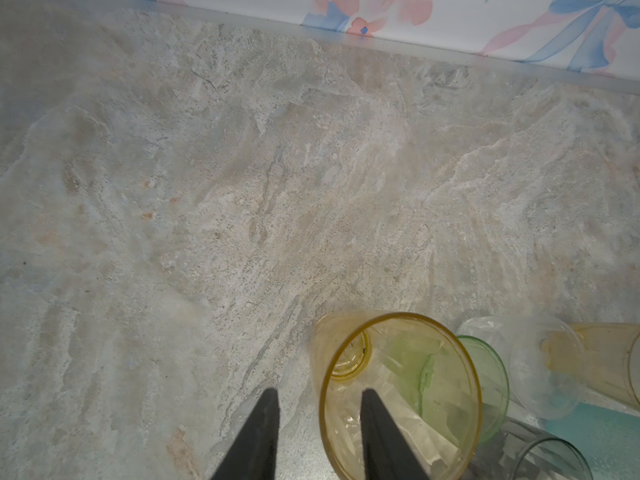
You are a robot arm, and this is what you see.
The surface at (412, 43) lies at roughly 13 inches from the camera.
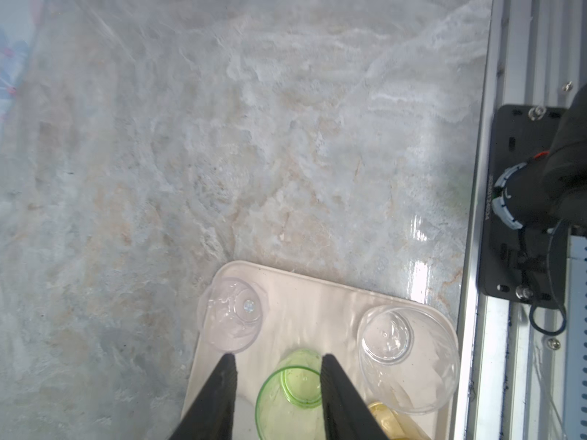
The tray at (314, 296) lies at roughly 11 inches from the camera.
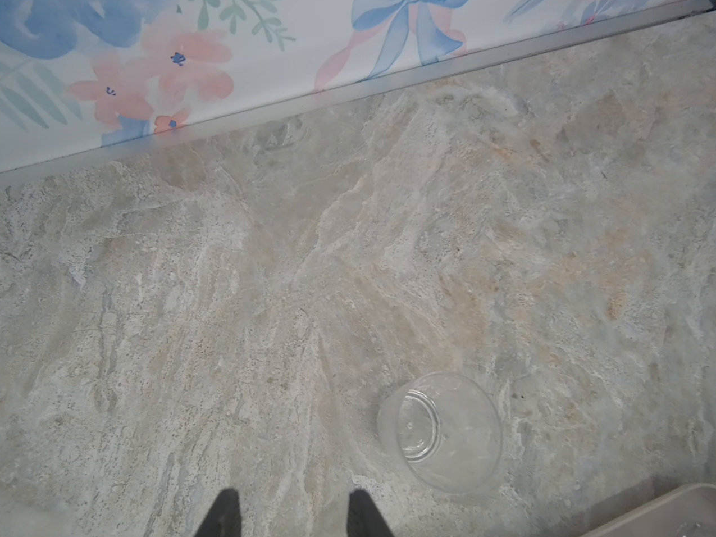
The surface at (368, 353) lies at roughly 13 inches from the camera.
